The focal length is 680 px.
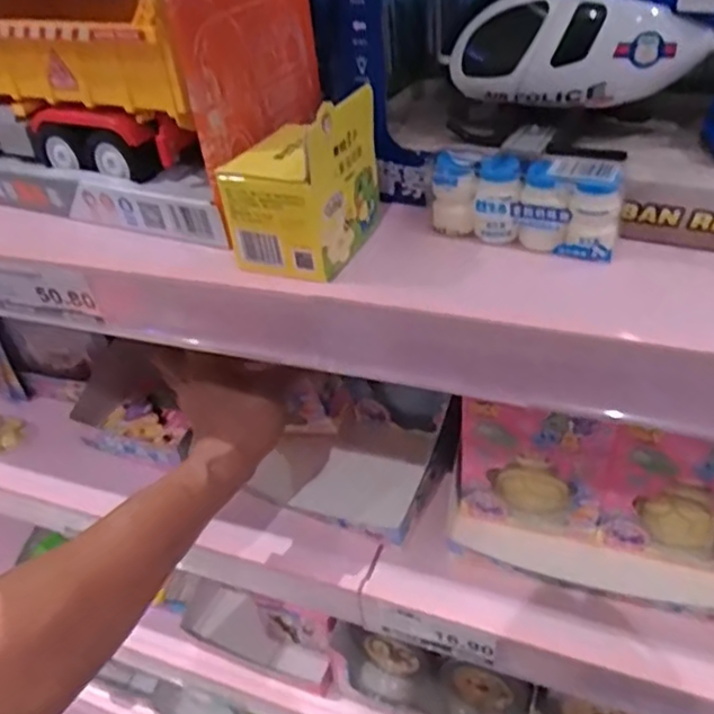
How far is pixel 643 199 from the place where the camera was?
1.213ft

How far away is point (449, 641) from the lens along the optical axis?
0.524 m

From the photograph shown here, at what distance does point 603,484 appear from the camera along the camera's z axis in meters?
0.506

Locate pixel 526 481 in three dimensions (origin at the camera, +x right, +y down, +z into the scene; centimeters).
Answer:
(13.4, 9.8, 53.7)

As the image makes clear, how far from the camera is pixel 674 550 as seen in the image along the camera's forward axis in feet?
1.739

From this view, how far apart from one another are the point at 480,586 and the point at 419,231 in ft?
0.941

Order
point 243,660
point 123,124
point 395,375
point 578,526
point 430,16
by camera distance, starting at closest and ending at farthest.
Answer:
1. point 395,375
2. point 123,124
3. point 430,16
4. point 578,526
5. point 243,660

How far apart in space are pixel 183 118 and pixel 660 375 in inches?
11.76

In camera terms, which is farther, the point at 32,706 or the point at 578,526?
the point at 578,526

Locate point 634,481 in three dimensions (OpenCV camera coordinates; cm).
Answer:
(20.0, 9.0, 49.1)

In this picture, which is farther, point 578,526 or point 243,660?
point 243,660

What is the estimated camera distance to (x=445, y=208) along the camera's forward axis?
403mm

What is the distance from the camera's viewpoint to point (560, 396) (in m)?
0.329

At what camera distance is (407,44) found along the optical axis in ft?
1.547

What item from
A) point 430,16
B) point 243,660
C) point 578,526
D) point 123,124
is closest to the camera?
point 123,124

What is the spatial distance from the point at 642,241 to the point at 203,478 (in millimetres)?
320

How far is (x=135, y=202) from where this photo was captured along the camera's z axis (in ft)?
1.437

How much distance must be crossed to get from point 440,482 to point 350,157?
0.299 meters

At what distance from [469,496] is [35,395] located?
20.59 inches

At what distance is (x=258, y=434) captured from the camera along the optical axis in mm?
508

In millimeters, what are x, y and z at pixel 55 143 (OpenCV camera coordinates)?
(-206, -146, 465)
